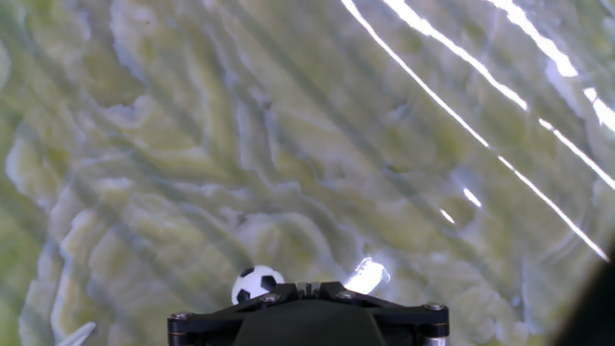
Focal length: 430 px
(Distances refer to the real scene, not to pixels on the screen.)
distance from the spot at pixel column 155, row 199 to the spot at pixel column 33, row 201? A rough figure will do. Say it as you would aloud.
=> three inches
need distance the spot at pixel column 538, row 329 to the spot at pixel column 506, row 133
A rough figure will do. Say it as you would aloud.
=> six inches
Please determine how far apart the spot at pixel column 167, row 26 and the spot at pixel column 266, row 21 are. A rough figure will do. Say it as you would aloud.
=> three inches
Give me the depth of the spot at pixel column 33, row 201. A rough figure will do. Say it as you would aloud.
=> eleven inches
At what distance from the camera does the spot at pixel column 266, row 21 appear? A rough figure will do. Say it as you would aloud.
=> twelve inches
